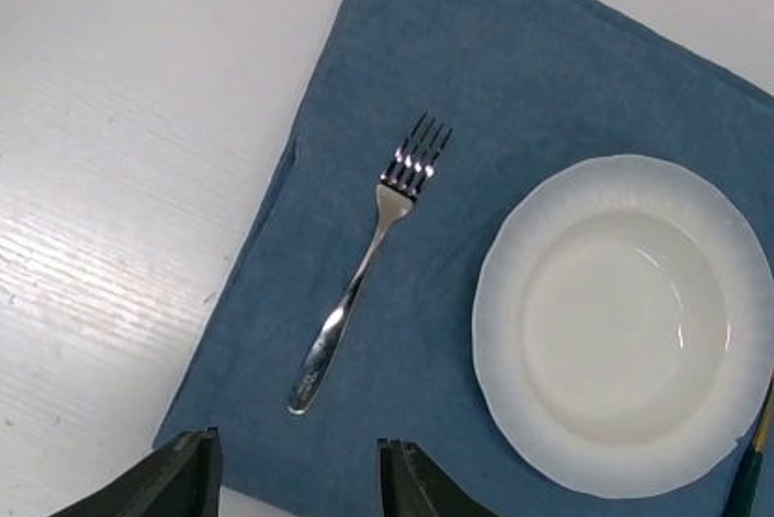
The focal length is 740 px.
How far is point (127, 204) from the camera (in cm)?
41.7
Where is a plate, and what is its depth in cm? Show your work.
Position in the image: (627, 307)
Edges: (624, 155), (624, 497)
Size in pixels = 497 - 155 = 342 px
Physical size ≈ 20.6 cm
Distance = focal length × physical size / size in pixels = 740 × 20.6 / 342 = 44.6 cm
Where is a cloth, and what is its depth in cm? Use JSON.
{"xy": [543, 79], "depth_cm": 45.8}
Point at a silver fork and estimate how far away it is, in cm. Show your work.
Position in the image: (411, 167)
Edges: (289, 396), (436, 119)
Size in pixels = √((436 - 289)² + (396 - 119)²) = 314 px
Physical size ≈ 19.1 cm
Distance = focal length × physical size / size in pixels = 740 × 19.1 / 314 = 45.0 cm
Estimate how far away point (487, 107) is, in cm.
45.2
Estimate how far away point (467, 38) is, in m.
0.447
